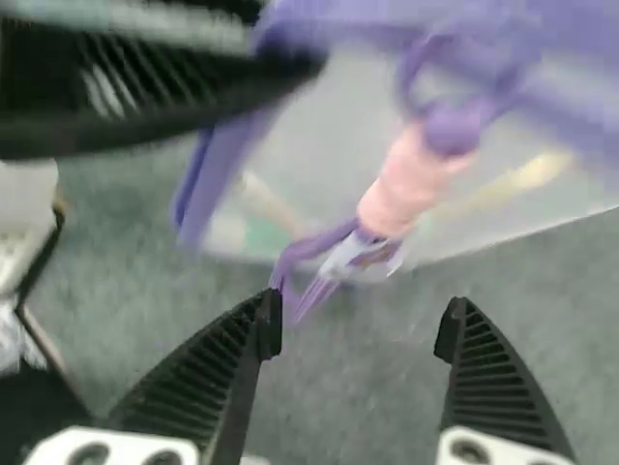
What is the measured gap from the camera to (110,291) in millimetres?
261

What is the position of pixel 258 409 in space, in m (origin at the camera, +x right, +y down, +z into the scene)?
(-0.036, 0.105, 0.260)

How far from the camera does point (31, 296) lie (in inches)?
9.95

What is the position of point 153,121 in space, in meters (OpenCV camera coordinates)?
(-0.031, -0.021, 0.081)

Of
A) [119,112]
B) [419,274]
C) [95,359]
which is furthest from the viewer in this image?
[419,274]

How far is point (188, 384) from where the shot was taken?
8.7 centimetres

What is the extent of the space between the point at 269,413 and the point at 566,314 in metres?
0.21

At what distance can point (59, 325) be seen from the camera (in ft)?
0.83

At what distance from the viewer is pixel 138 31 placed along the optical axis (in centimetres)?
8.3

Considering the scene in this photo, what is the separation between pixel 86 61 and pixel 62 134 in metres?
0.01

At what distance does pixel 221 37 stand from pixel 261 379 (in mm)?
218

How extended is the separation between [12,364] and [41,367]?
0.01 m

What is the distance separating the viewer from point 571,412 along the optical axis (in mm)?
293

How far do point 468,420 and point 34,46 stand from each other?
0.11 m

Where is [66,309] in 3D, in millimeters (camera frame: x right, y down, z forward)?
(-147, 44, 255)

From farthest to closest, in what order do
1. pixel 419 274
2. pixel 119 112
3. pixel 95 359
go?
pixel 419 274, pixel 95 359, pixel 119 112

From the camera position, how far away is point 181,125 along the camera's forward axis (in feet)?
0.28

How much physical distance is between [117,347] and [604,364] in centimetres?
32.1

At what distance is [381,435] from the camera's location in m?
0.27

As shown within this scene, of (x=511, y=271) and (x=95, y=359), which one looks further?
(x=511, y=271)

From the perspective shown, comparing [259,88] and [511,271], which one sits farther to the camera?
[511,271]

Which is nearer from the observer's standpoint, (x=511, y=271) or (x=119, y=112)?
(x=119, y=112)

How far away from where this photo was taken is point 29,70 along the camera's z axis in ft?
0.25
